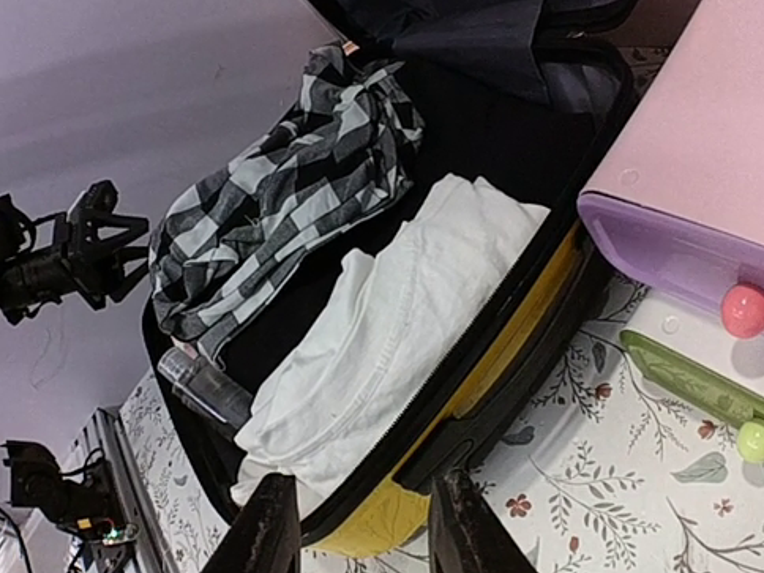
In order to align with the cloth seen at [327, 169], should the arm translate left or right? left
How far does the TCP still need to travel forward to reach the level of the cloth seen at [327, 169] (meters)? roughly 0.35 m
